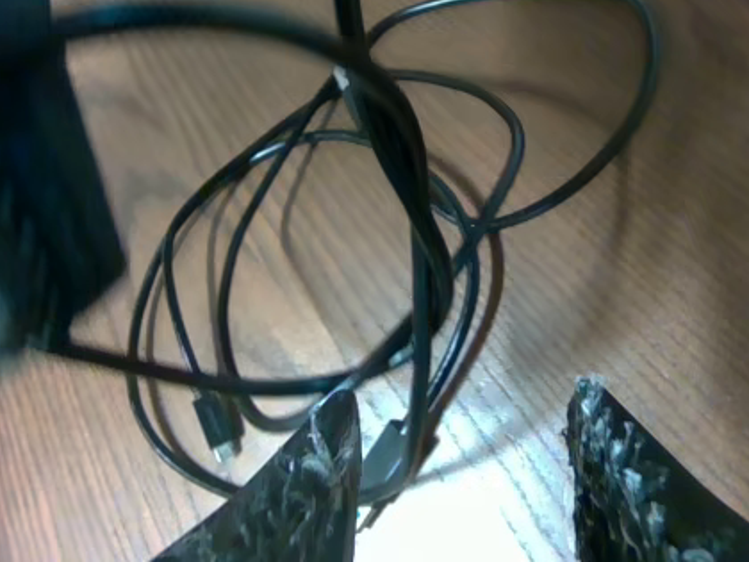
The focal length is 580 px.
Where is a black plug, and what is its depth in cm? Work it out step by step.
Position in the image: (220, 430)
Opposite edges: (202, 393), (233, 455)
Size in pixels = √((233 − 202)² + (455 − 393)²) = 69 px
Physical size ≈ 3.0 cm
Depth = focal length × physical size ÷ size in pixels = 580 × 3.0 ÷ 69 = 25.2 cm
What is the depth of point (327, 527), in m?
0.07
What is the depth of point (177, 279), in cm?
27.3
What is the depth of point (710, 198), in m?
0.19
